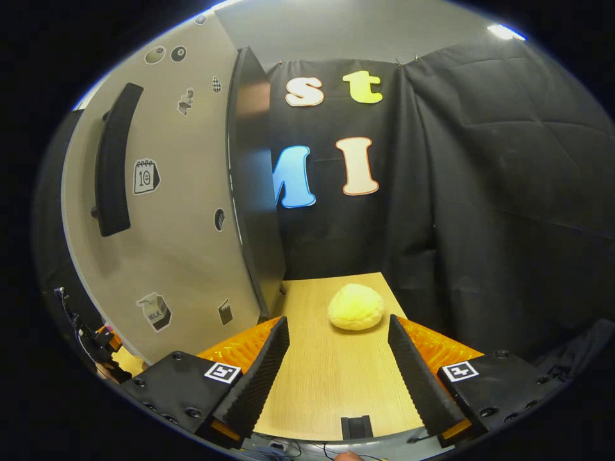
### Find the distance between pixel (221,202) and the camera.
~352 millimeters

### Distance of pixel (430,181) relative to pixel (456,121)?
~331 millimeters

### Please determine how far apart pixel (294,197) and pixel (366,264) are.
~474 millimeters

